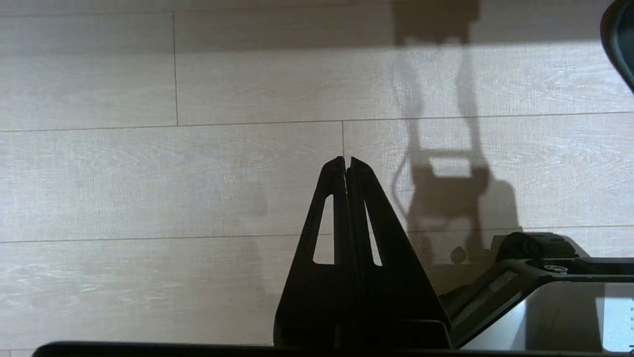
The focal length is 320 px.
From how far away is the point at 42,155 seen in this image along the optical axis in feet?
1.861

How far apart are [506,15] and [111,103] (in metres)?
0.697

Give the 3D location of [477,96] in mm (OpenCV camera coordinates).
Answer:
(274, -145, 553)

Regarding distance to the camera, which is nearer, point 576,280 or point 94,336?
point 576,280

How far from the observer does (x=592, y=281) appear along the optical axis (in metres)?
0.320

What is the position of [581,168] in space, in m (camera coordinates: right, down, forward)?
(0.458, -0.022, 0.557)

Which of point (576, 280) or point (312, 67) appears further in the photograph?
point (312, 67)

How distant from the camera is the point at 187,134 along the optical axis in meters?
0.563

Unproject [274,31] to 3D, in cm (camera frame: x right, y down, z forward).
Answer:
(-7.6, -25.5, 55.2)

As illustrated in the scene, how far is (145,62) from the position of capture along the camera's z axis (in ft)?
1.826

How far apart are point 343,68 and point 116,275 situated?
0.548 m

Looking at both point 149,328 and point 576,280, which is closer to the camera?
point 576,280

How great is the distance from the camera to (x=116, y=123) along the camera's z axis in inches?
22.19

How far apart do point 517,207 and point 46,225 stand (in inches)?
33.04

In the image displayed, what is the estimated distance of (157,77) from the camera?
55.8 centimetres

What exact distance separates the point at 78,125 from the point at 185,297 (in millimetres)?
359

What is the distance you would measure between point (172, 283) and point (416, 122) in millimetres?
517

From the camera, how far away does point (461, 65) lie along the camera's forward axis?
1.804 ft

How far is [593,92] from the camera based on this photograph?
0.549m

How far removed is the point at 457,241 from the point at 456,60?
31.3 cm

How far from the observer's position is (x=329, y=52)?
0.552 metres
